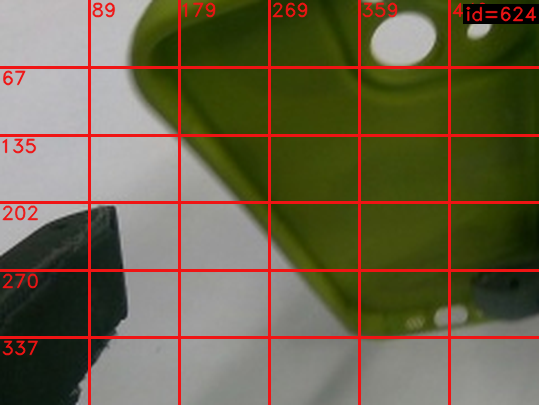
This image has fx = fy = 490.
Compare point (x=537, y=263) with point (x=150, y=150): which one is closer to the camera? Point (x=537, y=263)
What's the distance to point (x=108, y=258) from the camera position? 8.7 cm
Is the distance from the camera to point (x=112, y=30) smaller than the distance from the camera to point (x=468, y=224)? No
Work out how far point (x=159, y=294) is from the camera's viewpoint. 22.0 cm
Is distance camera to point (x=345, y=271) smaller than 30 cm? Yes
